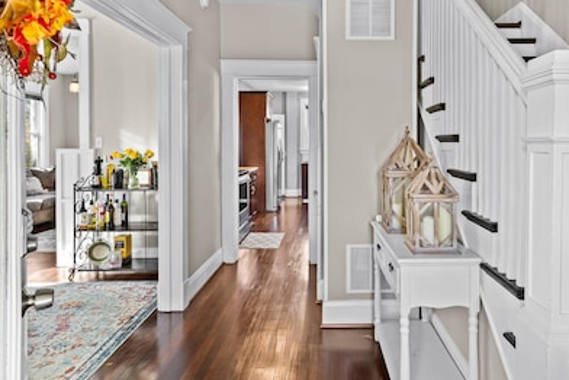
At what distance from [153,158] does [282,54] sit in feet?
5.86

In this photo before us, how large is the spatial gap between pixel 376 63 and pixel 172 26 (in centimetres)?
151

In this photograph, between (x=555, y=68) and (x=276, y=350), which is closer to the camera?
(x=555, y=68)

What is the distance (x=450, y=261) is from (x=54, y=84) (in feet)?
27.7

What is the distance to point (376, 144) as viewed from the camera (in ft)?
11.2

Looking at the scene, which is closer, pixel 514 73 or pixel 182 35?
pixel 514 73

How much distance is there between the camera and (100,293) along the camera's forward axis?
4.47 metres

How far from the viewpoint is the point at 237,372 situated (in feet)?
9.40

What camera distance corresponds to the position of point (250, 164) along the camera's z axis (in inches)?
360

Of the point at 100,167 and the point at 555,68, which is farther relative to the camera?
the point at 100,167

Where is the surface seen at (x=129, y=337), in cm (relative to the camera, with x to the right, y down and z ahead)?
(-102, 97, 347)

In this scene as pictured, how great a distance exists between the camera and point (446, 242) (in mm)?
2270

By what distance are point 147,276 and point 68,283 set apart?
69 centimetres

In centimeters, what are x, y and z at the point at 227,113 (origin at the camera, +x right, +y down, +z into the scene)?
(-60, -82, 522)

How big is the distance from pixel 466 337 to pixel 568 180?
160 cm

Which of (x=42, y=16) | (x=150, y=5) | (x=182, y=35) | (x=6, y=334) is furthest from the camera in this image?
(x=182, y=35)

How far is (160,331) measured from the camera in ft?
11.7

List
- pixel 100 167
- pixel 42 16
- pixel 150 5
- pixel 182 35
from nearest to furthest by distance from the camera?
pixel 42 16 < pixel 150 5 < pixel 182 35 < pixel 100 167

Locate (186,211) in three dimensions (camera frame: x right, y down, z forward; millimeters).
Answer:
(-768, 158, 4014)

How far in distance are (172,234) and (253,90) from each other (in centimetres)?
537

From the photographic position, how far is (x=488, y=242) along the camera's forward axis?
201cm

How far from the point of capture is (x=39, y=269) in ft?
18.0

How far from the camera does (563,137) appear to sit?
113 centimetres
